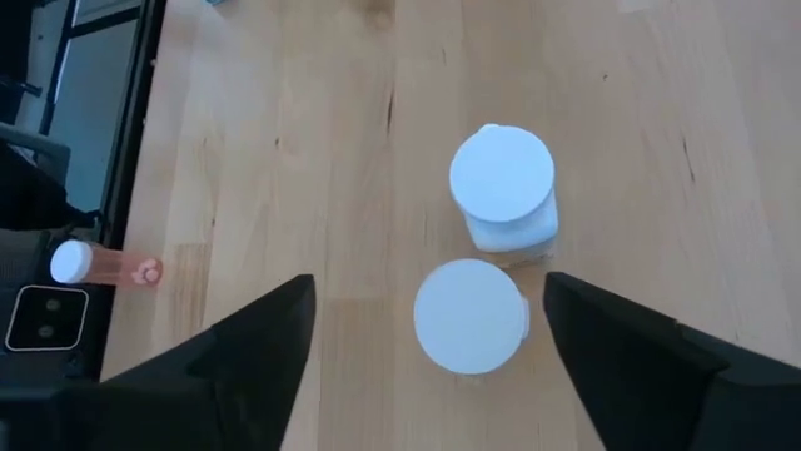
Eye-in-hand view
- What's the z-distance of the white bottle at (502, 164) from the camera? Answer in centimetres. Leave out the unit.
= 15.2
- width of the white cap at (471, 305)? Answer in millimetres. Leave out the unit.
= 44
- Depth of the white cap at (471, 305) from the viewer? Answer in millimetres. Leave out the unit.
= 161
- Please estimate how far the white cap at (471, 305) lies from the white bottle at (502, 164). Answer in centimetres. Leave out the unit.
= 5.6
